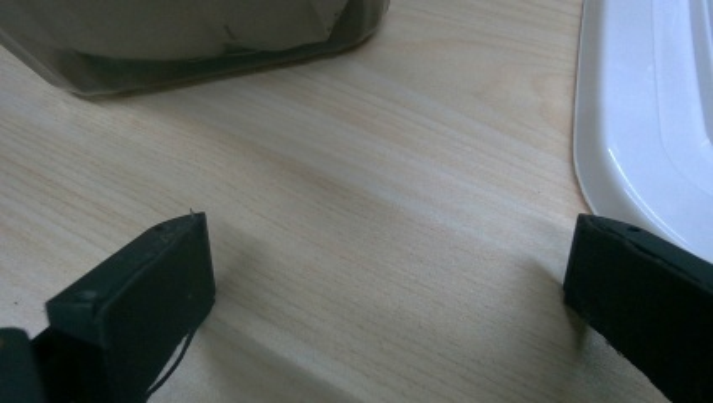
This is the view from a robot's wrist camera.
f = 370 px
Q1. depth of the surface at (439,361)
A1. Roughly 8.8 centimeters

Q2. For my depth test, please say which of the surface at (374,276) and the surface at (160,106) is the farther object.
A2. The surface at (160,106)

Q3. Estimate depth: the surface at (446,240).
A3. Roughly 10.3 centimeters

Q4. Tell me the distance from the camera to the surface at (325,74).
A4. Roughly 13.2 centimeters

